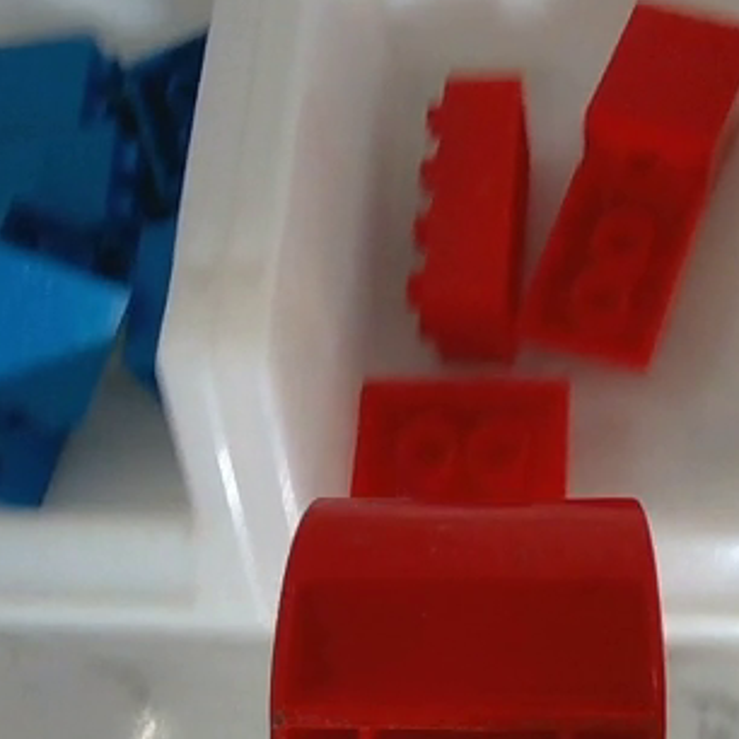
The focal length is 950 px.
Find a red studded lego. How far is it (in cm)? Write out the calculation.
Position in the image: (665, 107)
Edges: (579, 163), (703, 204)
Size in pixels = sqrt((703 - 579)^2 + (204 - 163)^2) = 131 px
Actual size ≈ 3.1 cm
Distance from the camera = focal length * actual size / size in pixels = 950 * 3.1 / 131 = 22.5 cm
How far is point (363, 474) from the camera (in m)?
0.213
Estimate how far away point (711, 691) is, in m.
0.212
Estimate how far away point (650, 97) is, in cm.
22.3
